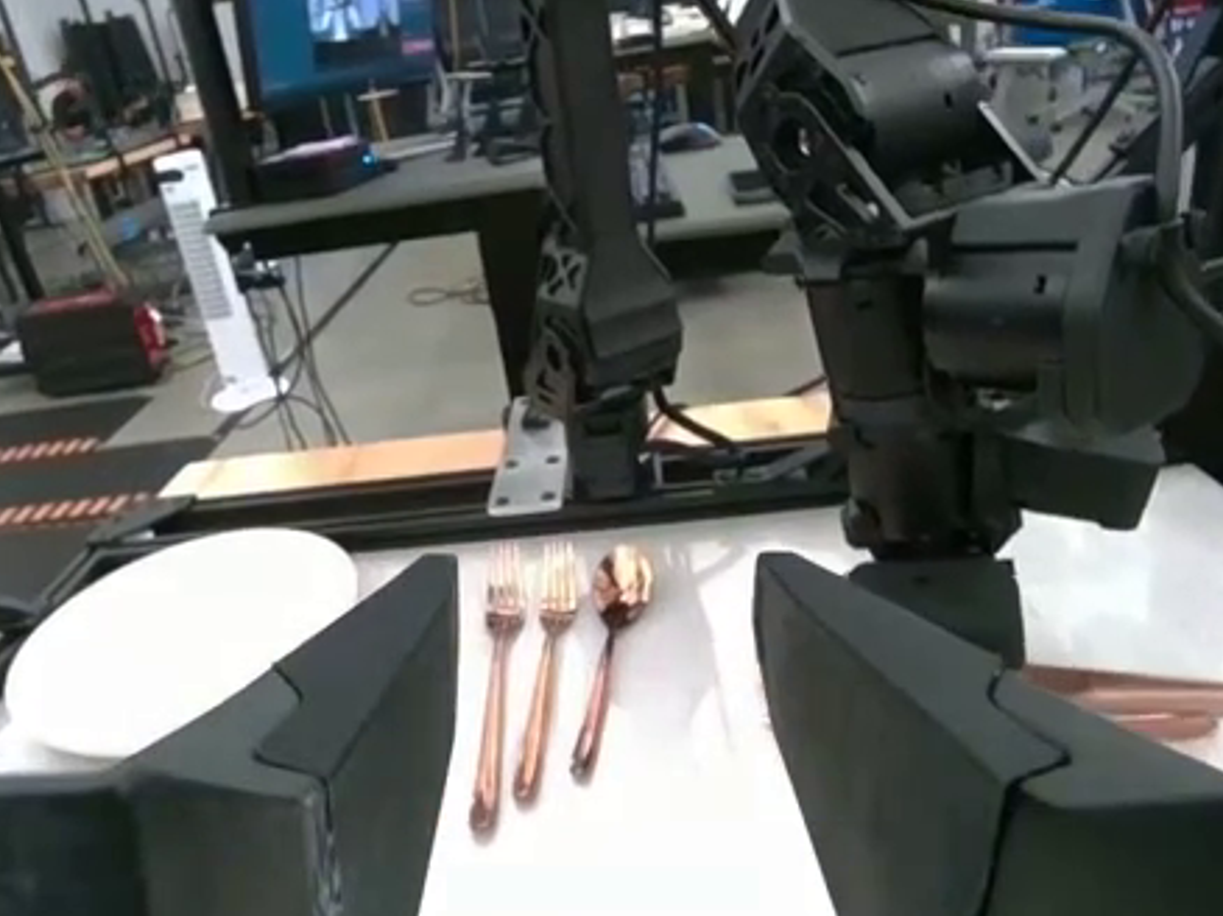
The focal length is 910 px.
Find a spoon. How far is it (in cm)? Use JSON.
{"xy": [615, 618], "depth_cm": 49.9}
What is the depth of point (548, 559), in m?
0.564
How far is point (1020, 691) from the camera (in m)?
0.071
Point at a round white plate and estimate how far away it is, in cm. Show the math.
Pixel: (188, 638)
Endpoints: (20, 725), (328, 540)
Size in the image = sqrt((328 - 20)**2 + (725 - 540)**2) = 359 px
True size ~ 19.8 cm
Depth = focal length * true size / size in the image = 910 * 19.8 / 359 = 50.2 cm
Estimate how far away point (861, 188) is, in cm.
30.7
